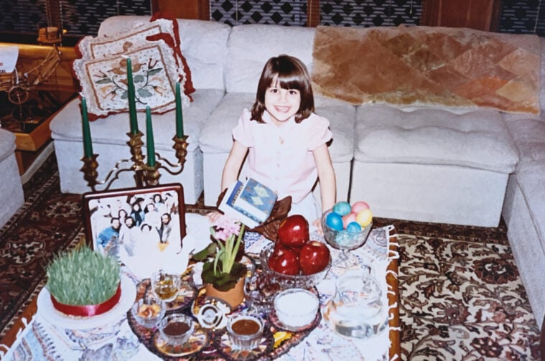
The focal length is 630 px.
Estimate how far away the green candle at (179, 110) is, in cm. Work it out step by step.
Edge pixels: (179, 82), (179, 138)
Actual size ≈ 16.4 cm
Size in the image = 138 − 82 = 56 px
Depth = focal length × actual size / size in the image = 630 × 16.4 / 56 = 184.5 cm
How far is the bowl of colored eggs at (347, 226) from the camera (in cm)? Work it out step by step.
Edge pixels: (322, 225), (372, 225)
Actual size ≈ 15.7 cm
Size in the image = 372 − 322 = 50 px
Depth = focal length × actual size / size in the image = 630 × 15.7 / 50 = 197.8 cm
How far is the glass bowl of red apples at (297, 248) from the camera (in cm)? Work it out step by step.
Edge pixels: (295, 214), (295, 287)
Actual size ≈ 21.1 cm
Size in the image = 287 − 214 = 73 px
Depth = focal length × actual size / size in the image = 630 × 21.1 / 73 = 182.1 cm
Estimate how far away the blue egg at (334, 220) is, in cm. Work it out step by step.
Edge pixels: (334, 211), (334, 230)
Actual size ≈ 5.8 cm
Size in the image = 230 − 211 = 19 px
Depth = focal length × actual size / size in the image = 630 × 5.8 / 19 = 192.3 cm
